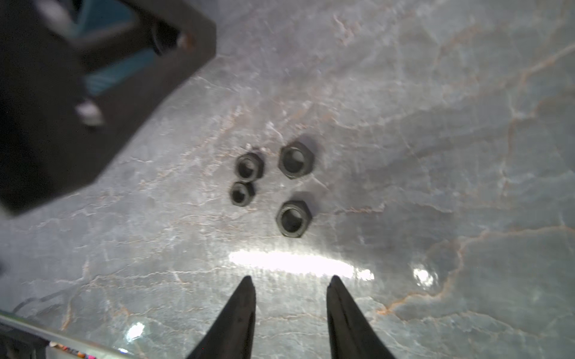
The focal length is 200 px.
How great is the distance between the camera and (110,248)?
22.0cm

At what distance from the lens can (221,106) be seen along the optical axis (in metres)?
0.175

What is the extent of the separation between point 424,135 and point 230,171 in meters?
0.145

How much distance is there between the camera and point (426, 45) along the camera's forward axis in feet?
0.423

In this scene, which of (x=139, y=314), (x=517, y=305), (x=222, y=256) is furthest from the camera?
(x=139, y=314)

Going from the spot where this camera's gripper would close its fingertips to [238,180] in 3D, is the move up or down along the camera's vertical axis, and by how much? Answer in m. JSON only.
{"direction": "up", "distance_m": 0.047}

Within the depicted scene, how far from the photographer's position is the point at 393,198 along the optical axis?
0.446 feet

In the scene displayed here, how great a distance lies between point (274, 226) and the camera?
162 millimetres

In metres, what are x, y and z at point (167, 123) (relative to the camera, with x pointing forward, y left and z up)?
(0.193, 0.115, 0.047)

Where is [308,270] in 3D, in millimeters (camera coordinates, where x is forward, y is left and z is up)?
(154, -16, -68)

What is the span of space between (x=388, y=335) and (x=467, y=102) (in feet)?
0.496

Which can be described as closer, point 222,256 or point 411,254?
point 411,254

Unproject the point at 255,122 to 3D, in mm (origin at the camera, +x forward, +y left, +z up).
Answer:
(165, 26, 41)

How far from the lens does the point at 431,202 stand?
13.0cm

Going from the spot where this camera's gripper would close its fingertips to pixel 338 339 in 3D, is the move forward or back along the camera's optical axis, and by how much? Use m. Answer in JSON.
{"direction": "back", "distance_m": 0.027}

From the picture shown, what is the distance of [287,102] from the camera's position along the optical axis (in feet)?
0.515

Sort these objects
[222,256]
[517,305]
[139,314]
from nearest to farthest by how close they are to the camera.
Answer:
[517,305]
[222,256]
[139,314]

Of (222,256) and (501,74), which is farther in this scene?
(222,256)

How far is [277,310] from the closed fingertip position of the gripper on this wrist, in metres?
0.085

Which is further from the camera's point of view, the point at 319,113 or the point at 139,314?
the point at 139,314

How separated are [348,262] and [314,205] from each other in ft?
0.148

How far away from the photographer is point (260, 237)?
0.166 metres

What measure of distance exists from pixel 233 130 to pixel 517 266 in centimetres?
20.7

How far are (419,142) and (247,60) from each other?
0.142m

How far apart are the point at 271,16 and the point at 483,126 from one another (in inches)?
6.43

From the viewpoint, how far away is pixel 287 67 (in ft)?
0.513

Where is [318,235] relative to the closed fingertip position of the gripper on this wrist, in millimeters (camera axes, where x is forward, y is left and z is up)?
(56, -23, 9)
